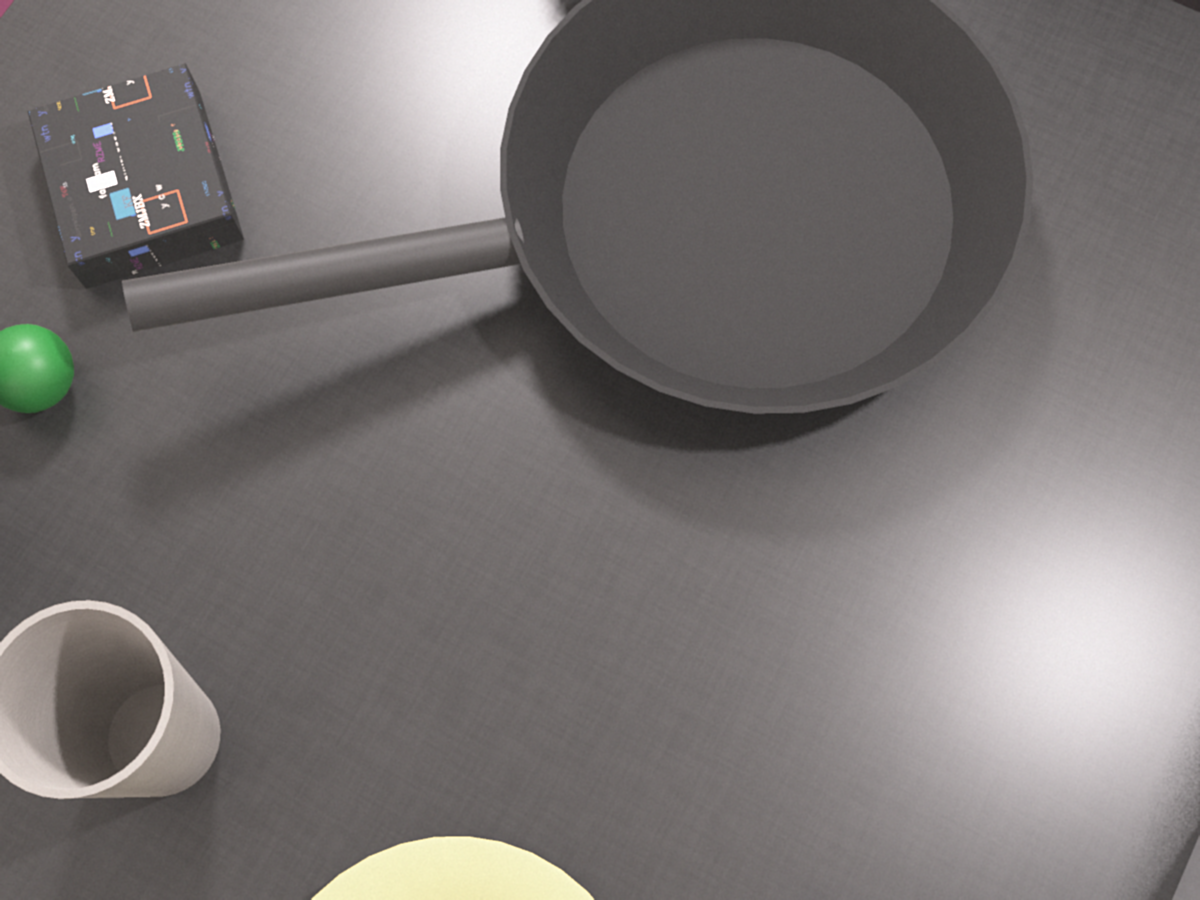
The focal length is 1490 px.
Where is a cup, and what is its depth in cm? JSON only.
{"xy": [99, 707], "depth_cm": 62.3}
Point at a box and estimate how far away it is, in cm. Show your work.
Location: (134, 176)
Endpoints: (51, 201), (217, 151)
Size in pixels = √((217 - 51)² + (201 - 151)²) = 173 px
Real size ≈ 8.0 cm
Distance from the camera = focal length × real size / size in pixels = 1490 × 8.0 / 173 = 68.9 cm
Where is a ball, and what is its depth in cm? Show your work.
Location: (33, 368)
Endpoints: (37, 325), (37, 411)
Size in pixels = 411 - 325 = 86 px
Real size ≈ 3.8 cm
Distance from the camera = focal length × real size / size in pixels = 1490 × 3.8 / 86 = 65.8 cm
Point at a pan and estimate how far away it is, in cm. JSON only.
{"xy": [722, 200], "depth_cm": 71.2}
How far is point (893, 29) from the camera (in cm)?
71.5
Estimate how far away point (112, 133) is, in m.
0.701
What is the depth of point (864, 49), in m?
0.728
